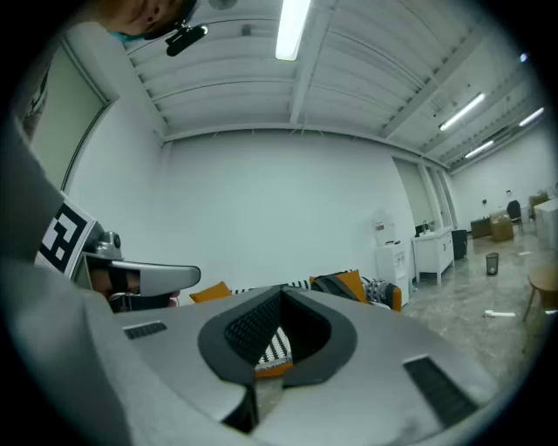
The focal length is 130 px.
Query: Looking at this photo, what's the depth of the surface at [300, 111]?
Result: The camera is 162.6 centimeters from the surface at [300, 111].
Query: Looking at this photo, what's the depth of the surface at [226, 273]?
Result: The camera is 132.3 centimeters from the surface at [226, 273].
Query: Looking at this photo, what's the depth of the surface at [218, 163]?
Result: The camera is 158.9 centimeters from the surface at [218, 163].
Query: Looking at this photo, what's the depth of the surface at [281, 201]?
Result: The camera is 158.0 centimeters from the surface at [281, 201].
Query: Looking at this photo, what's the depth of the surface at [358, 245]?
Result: The camera is 159.0 centimeters from the surface at [358, 245].
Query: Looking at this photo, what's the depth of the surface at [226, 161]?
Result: The camera is 161.0 centimeters from the surface at [226, 161].
